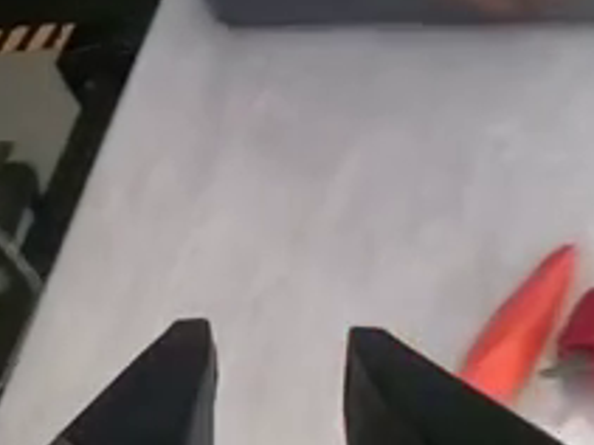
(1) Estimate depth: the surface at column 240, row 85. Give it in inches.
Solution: 13.7 in
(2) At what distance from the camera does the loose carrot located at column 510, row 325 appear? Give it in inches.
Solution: 9.8 in
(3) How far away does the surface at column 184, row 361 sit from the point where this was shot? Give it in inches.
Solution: 3.6 in
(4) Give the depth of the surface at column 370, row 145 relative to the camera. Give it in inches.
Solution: 12.5 in
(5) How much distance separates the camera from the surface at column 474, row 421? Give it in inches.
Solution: 3.2 in
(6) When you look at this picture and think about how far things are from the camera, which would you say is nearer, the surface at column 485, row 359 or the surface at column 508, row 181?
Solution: The surface at column 485, row 359
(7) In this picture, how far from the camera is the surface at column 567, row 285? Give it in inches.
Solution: 10.2 in
